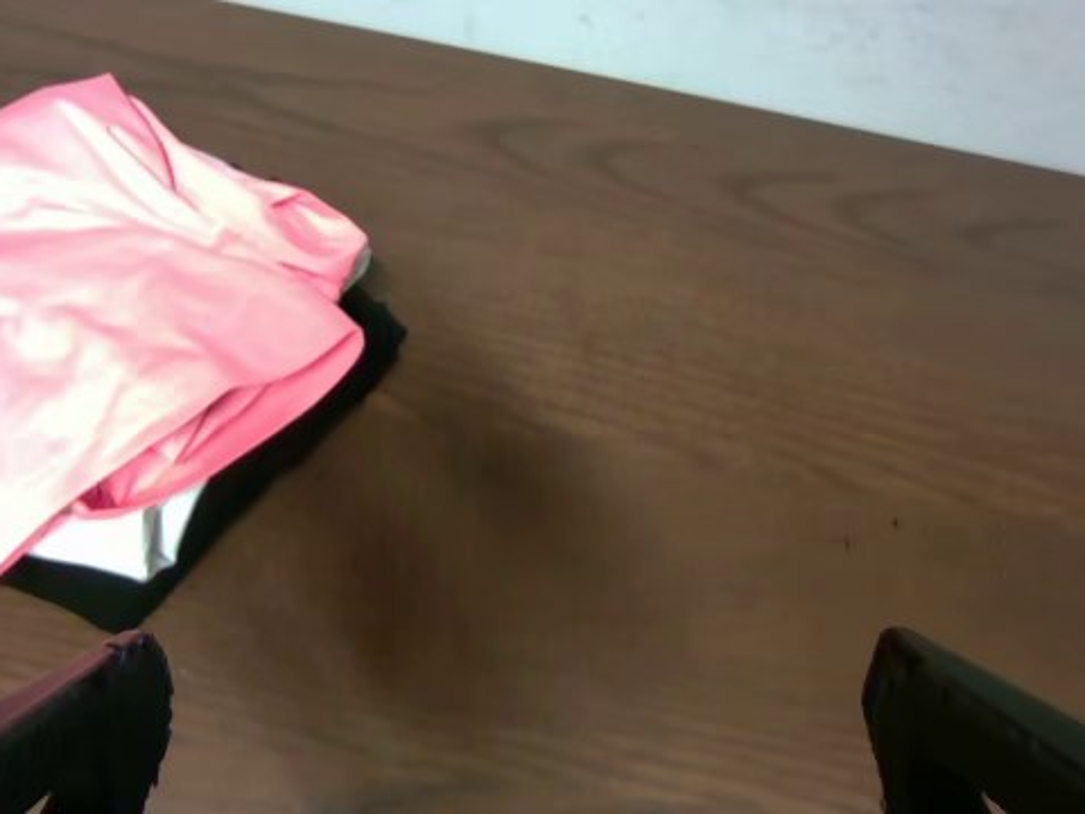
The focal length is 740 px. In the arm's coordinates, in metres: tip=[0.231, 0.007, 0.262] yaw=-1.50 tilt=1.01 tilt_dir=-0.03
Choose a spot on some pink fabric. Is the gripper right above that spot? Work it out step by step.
Pink fabric: at (64, 326)
Spot straight below the gripper: (404, 796)
Offset right in the picture: about -0.154 m
Offset up in the picture: about 0.159 m
Picture right, in the arm's axes = (cos(yaw), sin(yaw)) = (cos(-1.50), sin(-1.50)) = (0.071, -0.997)
Picture up, in the arm's axes = (-sin(yaw), cos(yaw)) = (0.997, 0.071)
Move = offset right * picture right + offset up * picture up = -0.154 * (0.071, -0.997) + 0.159 * (0.997, 0.071) = (0.148, 0.165) m
New position = tip + move = (0.231, 0.007) + (0.148, 0.165) = (0.379, 0.172) m
Distance to move = sqrt(0.148^2 + 0.165^2) = 0.222 m
Lined up (within 0.02 m)? 0.222 >= 0.02, so no
